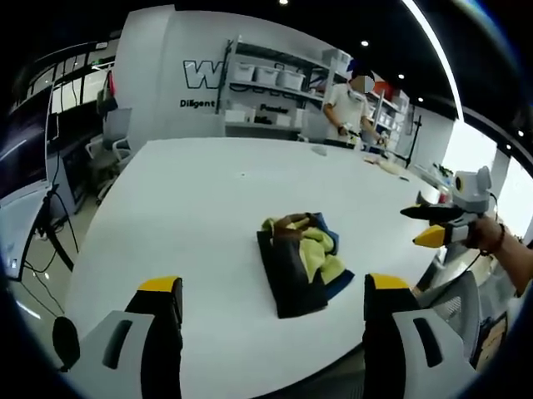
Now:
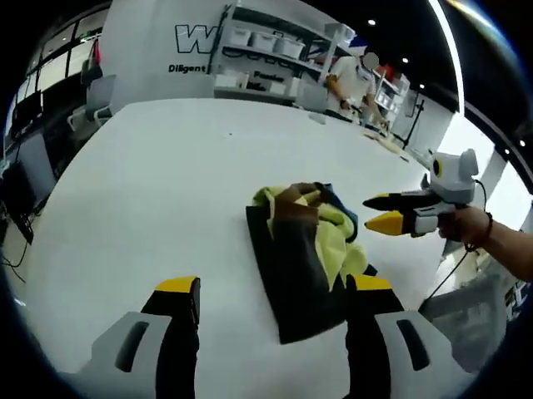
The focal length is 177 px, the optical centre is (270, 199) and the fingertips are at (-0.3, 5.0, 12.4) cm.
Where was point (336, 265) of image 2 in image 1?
[315, 267]
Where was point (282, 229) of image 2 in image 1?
[278, 243]
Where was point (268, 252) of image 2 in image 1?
[272, 261]
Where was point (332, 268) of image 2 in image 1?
[312, 269]
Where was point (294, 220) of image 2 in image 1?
[283, 238]
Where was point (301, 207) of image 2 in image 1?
[289, 230]
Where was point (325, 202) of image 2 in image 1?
[312, 226]
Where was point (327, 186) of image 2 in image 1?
[317, 215]
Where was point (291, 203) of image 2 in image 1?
[283, 227]
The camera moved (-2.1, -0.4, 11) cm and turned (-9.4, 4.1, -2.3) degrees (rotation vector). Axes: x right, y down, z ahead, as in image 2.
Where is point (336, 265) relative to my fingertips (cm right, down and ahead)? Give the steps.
In image 1: (315, 267)
Lens distortion: small
Without the rotation = (315, 267) rotated by (9.4, -4.1, 2.3) degrees = (298, 236)
Shift in x = 298 - 336 = -38 px
Pixels from centre = 298 - 270 = 28 px
Depth = (focal length * move right - pixels from centre * move ahead) / shift = (177 * (-2.1) - 28 * 11) / (-38) = (-371.7 - 308) / (-38) = -679.7 / (-38) = 17.9 cm
Right of the camera ~ 7.5 cm
Down from the camera ~ 7.4 cm
Offset = (right, down, depth) - fingertips = (7.5, 7.4, 17.9) - (-0.3, 5.0, 12.4) = (7.8, 2.4, 5.5) cm
Is that point where the fingertips would close? no
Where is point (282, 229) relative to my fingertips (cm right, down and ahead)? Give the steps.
In image 1: (278, 243)
Lens distortion: small
Without the rotation = (278, 243) rotated by (9.4, -4.1, 2.3) degrees = (264, 213)
Shift in x = 264 - 282 = -18 px
Pixels from centre = 264 - 270 = -6 px
Depth = (focal length * move right - pixels from centre * move ahead) / shift = (177 * (-2.1) - (-6) * 11) / (-18) = (-371.7 - (-66)) / (-18) = -305.7 / (-18) = 17.0 cm
Right of the camera = (x - centre x) * depth / focal length = (282 - 270) * 17.0 / 177 = 1.2 cm
Down from the camera = (y - centre y) * depth / focal length = (229 - 199) * 17.0 / 177 = 2.9 cm
Offset = (right, down, depth) - fingertips = (1.2, 2.9, 17.0) - (-0.3, 5.0, 12.4) = (1.5, -2.1, 4.6) cm
Is that point where the fingertips would close? no
